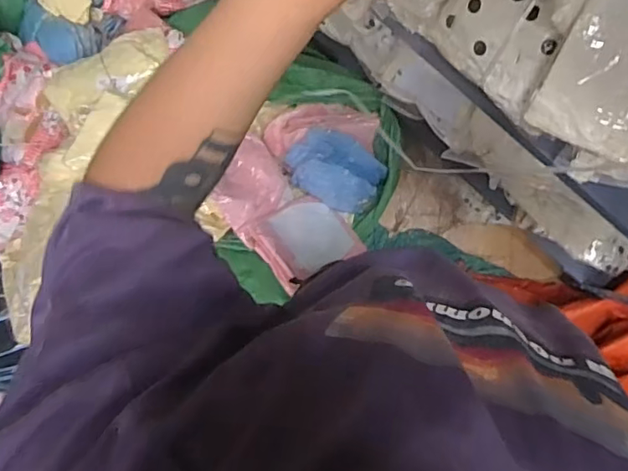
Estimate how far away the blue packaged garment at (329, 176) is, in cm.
142.4
